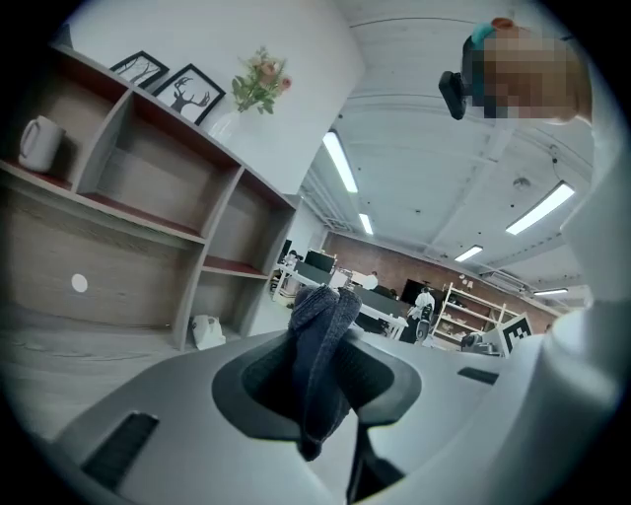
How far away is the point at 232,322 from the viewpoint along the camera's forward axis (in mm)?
548

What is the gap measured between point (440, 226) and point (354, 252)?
2665mm

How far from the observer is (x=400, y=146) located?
161.0 centimetres

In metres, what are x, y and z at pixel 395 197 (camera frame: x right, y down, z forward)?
(1.633, -1.128, 2.710)

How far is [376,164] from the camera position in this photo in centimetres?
212.1

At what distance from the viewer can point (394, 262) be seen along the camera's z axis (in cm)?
455.1

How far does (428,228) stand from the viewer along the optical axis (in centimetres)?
312.1

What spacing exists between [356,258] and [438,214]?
9.026ft

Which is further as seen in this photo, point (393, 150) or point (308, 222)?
point (308, 222)

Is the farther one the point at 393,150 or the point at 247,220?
the point at 393,150

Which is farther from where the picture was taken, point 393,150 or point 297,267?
point 297,267

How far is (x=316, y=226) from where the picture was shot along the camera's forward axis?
4.775 m

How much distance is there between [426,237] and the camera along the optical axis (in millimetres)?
3510

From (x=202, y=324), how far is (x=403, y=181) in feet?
9.884

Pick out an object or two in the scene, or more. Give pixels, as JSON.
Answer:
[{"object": "dark cloth", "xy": [321, 329]}]

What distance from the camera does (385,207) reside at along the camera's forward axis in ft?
10.398

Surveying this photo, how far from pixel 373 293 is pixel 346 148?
2.357 meters

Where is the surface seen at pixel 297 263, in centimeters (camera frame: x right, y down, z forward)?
(-37.1, 21.9, 301.7)
